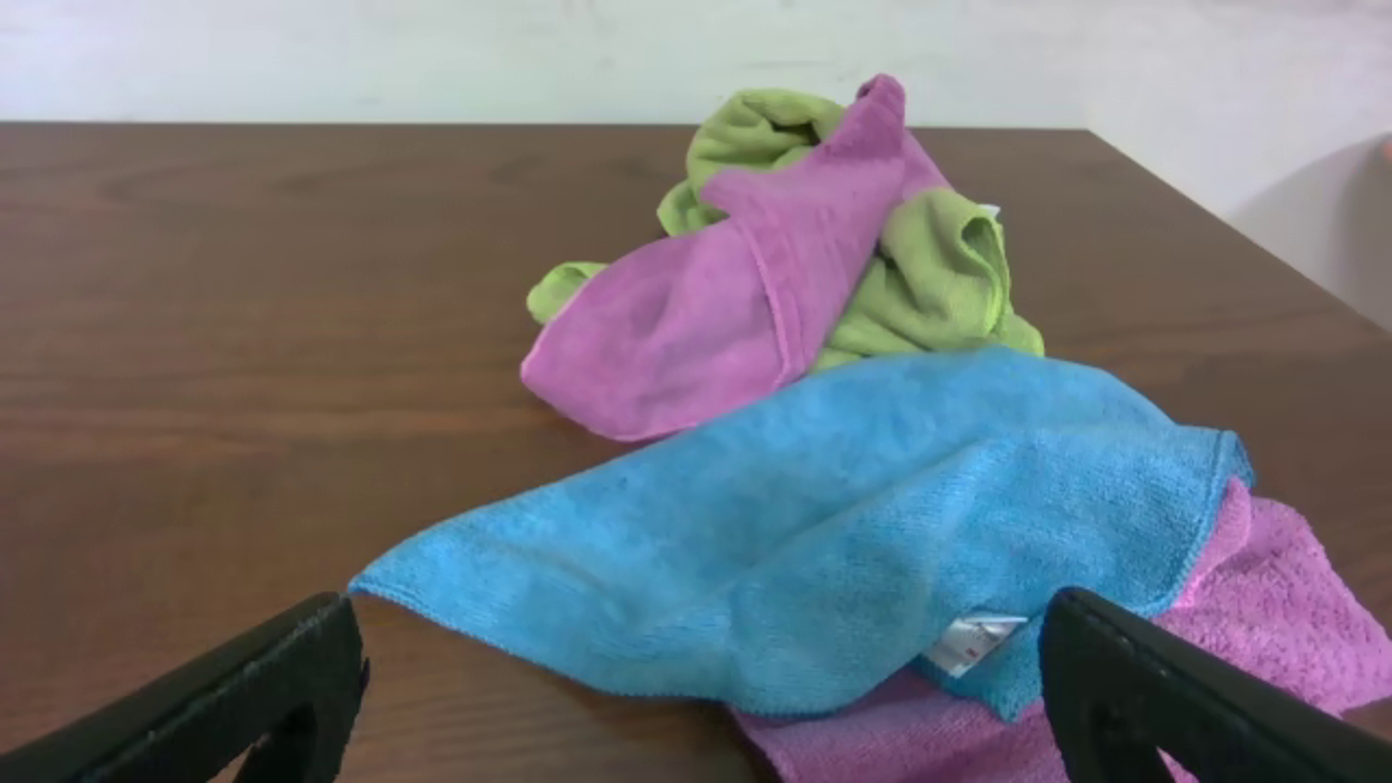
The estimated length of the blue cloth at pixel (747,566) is 10 inches.
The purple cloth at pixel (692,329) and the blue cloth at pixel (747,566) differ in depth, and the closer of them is the blue cloth.
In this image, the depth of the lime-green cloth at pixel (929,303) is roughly 13 inches.
